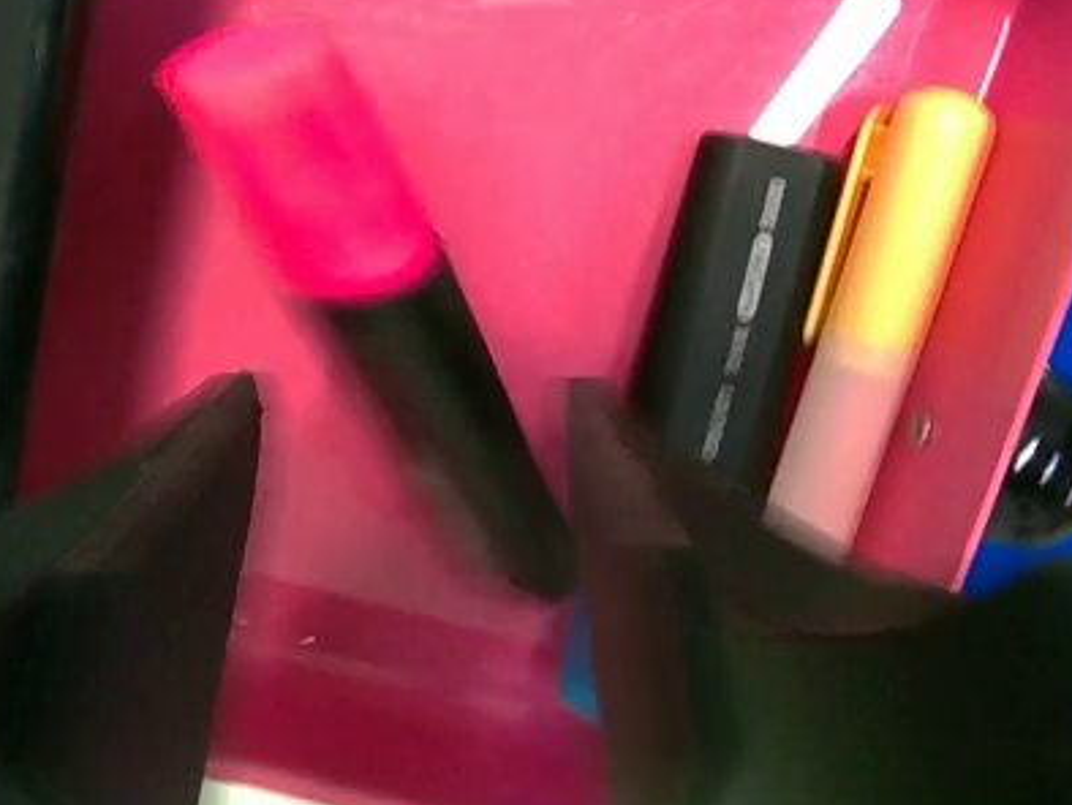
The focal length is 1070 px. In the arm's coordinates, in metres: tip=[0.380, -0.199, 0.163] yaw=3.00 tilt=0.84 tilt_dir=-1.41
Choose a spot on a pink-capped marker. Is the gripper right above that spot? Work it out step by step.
Pink-capped marker: pixel (363, 297)
Where the gripper would land: (425, 389)
Gap right in the image ≈ -0.005 m
Gap up in the image ≈ 0.014 m
Image right, in the arm's axes = (cos(yaw), sin(yaw)) = (cos(3.00), sin(3.00)) = (-0.990, 0.141)
Image up, in the arm's axes = (-sin(yaw), cos(yaw)) = (-0.141, -0.990)
Move = gap right × image right + gap up × image up = -0.005 × (-0.990, 0.141) + 0.014 × (-0.141, -0.990) = (0.003, -0.015) m
Target = tip + move = (0.380, -0.199) + (0.003, -0.015) = (0.383, -0.214) m
Length of the move = √(0.003² + (-0.015)²) = 0.015 m
Lined up (within 0.02 m)? 0.015 < 0.02, so yes
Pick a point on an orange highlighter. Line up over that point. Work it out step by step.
Orange highlighter: pixel (893, 297)
Where the gripper would land: (425, 389)
Gap right in the image ≈ 0.066 m
Gap up in the image ≈ 0.012 m
Image right, in the arm's axes = (cos(yaw), sin(yaw)) = (cos(3.00), sin(3.00)) = (-0.990, 0.141)
Image up, in the arm's axes = (-sin(yaw), cos(yaw)) = (-0.141, -0.990)
Move = gap right × image right + gap up × image up = 0.066 × (-0.990, 0.141) + 0.012 × (-0.141, -0.990) = (-0.067, -0.003) m
Target = tip + move = (0.380, -0.199) + (-0.067, -0.003) = (0.313, -0.202) m
Length of the move = √((-0.067)² + (-0.003)²) = 0.067 m
Lined up to begin with (within 0.02 m)? 0.067 ≥ 0.02, so no
